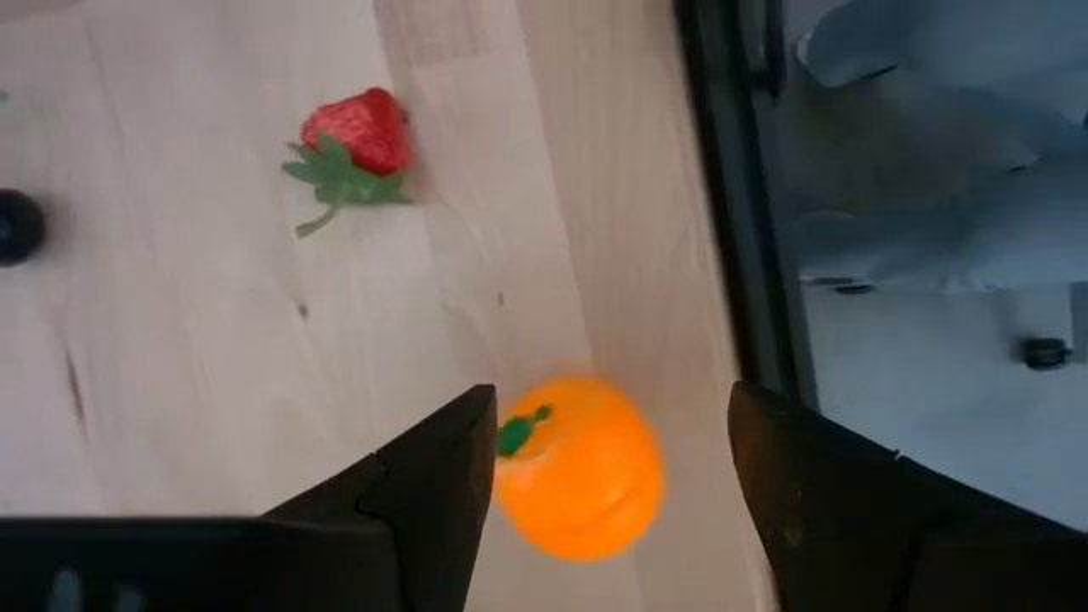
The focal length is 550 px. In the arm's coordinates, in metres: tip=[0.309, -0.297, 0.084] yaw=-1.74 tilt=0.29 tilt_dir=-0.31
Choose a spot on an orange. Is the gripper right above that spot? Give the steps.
Orange: pixel (578, 468)
Going straight down, the gripper lands at: (570, 351)
Gap right in the picture ≈ 0.000 m
Gap up in the picture ≈ -0.027 m
Picture right, in the arm's axes = (cos(yaw), sin(yaw)) = (cos(-1.74), sin(-1.74)) = (-0.168, -0.986)
Picture up, in the arm's axes = (-sin(yaw), cos(yaw)) = (0.986, -0.168)
Move = gap right × picture right + gap up × picture up = 0.000 × (-0.168, -0.986) + (-0.027) × (0.986, -0.168) = (-0.027, 0.005) m
Goal = tip + move = (0.309, -0.297) + (-0.027, 0.005) = (0.282, -0.292) m
Distance to move = √((-0.027)² + 0.005²) = 0.027 m
Lined up (within 0.02 m)? 0.027 ≥ 0.02, so no
